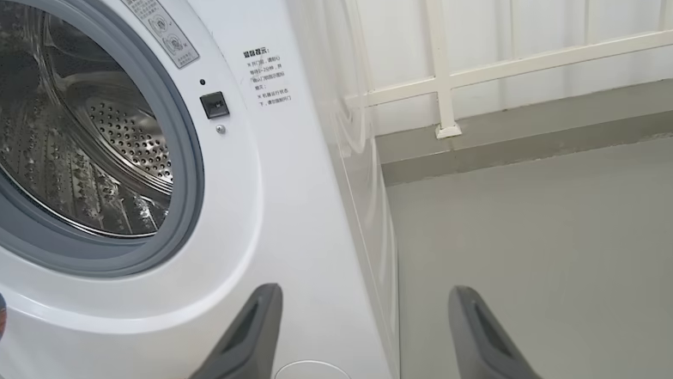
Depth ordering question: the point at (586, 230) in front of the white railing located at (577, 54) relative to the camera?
Yep
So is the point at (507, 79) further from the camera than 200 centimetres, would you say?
Nope
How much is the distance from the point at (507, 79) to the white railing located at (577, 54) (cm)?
19.0 centimetres
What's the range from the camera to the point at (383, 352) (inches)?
19.8 inches
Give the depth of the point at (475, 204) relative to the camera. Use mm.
1006 millimetres
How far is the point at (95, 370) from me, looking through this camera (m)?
0.574 metres
